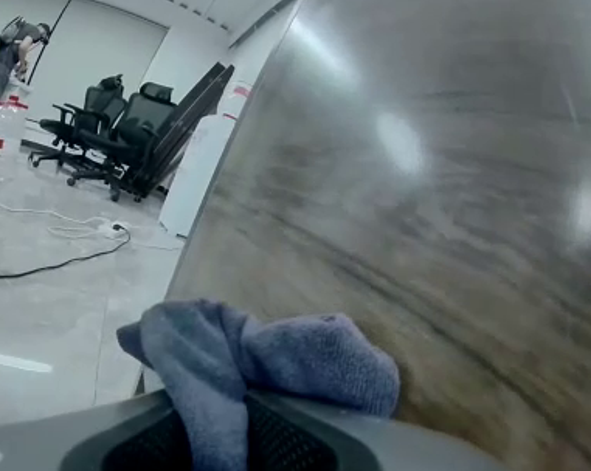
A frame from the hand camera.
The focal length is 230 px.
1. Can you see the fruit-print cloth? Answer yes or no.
no
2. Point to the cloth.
x=245, y=372
